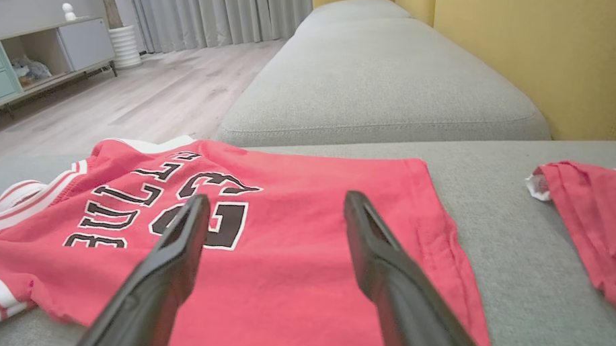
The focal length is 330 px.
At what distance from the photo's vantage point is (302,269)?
20.6cm

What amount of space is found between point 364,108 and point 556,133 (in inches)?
11.92

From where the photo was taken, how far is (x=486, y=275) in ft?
0.67

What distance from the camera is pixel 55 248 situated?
0.722 ft

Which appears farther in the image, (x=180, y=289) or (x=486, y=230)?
(x=486, y=230)

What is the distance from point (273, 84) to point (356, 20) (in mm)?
915

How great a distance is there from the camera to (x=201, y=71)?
8.480 ft

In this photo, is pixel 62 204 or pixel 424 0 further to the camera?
pixel 424 0

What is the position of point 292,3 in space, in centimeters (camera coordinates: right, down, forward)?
(-16.5, -172.0, 337.5)

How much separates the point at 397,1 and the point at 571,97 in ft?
6.65

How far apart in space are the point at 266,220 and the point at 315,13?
6.724 feet

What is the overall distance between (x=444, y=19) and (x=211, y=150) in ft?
3.91

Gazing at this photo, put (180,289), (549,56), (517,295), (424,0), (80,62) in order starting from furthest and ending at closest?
(80,62), (424,0), (549,56), (517,295), (180,289)

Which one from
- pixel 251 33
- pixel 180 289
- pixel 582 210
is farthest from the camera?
pixel 251 33

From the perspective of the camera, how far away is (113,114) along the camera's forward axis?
181.3 cm

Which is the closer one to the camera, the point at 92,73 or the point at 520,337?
the point at 520,337

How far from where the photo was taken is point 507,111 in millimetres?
533

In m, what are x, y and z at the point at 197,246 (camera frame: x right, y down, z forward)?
(-0.031, 0.021, 0.091)

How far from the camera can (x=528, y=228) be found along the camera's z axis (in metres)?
0.24

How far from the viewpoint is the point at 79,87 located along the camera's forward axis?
254.7 cm

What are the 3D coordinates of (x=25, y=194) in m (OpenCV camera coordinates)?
(-0.284, 0.022, 0.302)

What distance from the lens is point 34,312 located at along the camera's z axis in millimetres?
195

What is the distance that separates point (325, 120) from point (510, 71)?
1.422ft
